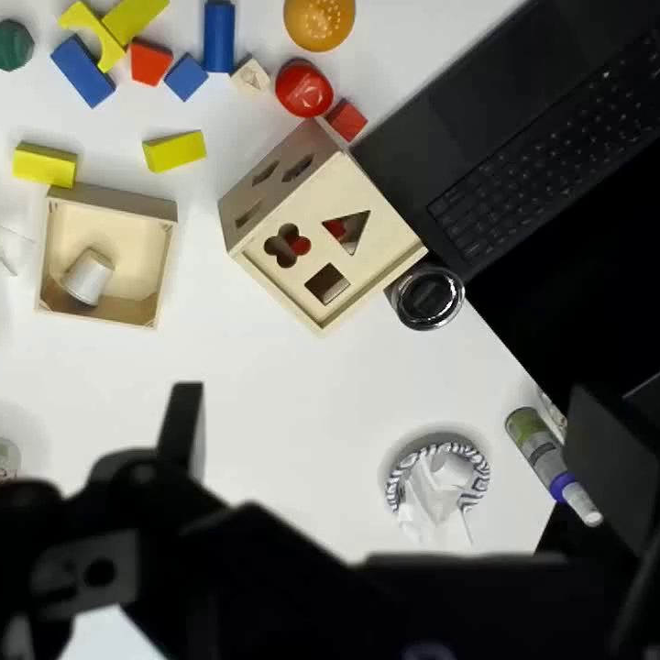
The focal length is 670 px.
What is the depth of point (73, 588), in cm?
11.3
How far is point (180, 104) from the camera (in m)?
0.691
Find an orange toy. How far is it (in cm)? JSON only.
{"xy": [314, 33], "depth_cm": 65.7}
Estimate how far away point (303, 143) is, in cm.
67.0
